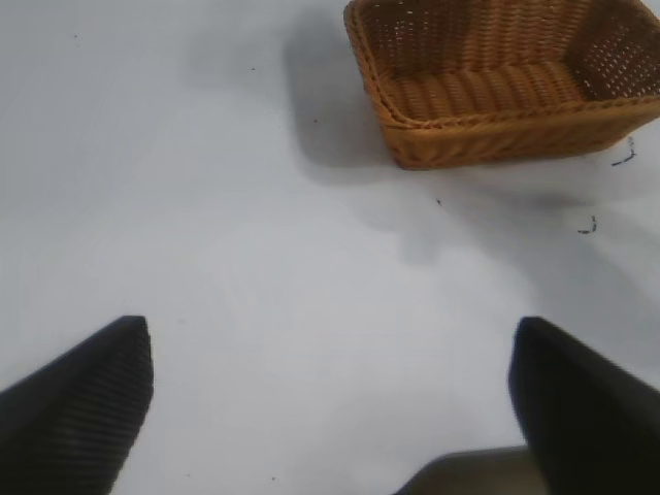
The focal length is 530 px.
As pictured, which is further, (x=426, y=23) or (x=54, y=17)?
(x=54, y=17)

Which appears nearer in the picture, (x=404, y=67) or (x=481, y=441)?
(x=481, y=441)

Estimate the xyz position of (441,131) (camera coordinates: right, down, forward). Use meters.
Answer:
(0.079, -0.077, 0.402)

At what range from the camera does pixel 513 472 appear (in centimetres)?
32.8

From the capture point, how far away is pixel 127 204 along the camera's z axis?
46.0 cm

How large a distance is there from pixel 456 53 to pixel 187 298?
1.162 ft

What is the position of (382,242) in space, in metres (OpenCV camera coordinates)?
(0.037, 0.007, 0.433)

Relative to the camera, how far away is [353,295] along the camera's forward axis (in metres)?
0.404

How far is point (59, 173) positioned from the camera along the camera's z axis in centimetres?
48.0

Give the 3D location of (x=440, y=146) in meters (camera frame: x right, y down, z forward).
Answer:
(0.084, -0.070, 0.432)

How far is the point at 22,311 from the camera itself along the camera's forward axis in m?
0.403

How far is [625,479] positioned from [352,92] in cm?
49.7

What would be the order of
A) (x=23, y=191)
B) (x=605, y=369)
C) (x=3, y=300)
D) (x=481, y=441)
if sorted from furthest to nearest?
(x=23, y=191) → (x=3, y=300) → (x=481, y=441) → (x=605, y=369)

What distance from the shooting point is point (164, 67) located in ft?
1.853

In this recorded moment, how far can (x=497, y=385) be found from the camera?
1.191 feet

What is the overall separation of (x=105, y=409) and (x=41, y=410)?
0.021m

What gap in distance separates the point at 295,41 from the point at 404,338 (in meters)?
0.367

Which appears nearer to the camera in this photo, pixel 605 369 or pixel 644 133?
pixel 605 369

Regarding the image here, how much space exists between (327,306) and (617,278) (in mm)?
223

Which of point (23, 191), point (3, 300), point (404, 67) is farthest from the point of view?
point (404, 67)

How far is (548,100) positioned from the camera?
524mm

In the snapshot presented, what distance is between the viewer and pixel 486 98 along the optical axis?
0.523m
